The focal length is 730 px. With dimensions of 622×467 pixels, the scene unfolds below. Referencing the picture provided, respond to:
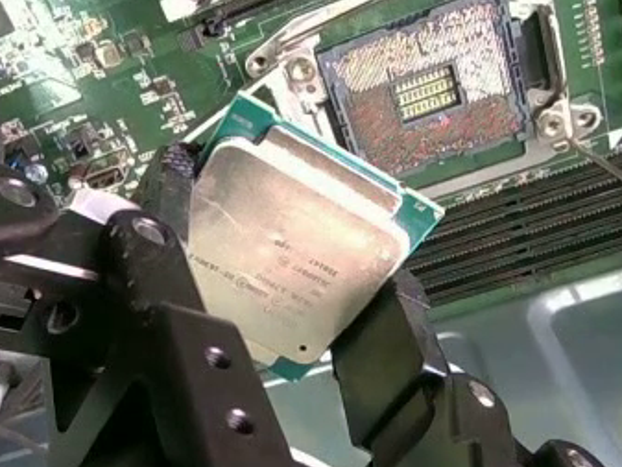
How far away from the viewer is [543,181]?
0.264 meters

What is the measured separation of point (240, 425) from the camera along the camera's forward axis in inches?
3.26

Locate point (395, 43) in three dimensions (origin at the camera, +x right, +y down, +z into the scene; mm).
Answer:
(26, -59, 235)

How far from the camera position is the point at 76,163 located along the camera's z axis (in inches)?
9.86

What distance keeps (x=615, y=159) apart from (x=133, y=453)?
224mm

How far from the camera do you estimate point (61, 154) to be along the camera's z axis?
0.816ft

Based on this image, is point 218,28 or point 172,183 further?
point 218,28

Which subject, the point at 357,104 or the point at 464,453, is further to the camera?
the point at 357,104

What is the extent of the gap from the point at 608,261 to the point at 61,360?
0.225 m

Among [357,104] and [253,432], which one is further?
[357,104]

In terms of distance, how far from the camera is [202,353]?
3.53 inches

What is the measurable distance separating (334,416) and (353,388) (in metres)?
0.127

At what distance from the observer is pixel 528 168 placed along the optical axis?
262mm

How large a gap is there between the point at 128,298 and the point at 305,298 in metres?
0.055

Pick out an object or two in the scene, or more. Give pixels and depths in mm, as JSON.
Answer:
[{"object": "cpu", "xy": [322, 239], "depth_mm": 145}]

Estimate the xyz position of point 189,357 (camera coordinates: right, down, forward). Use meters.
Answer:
(-0.015, 0.015, 0.087)

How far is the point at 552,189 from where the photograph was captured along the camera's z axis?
0.265 metres

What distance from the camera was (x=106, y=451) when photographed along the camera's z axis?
0.097 m
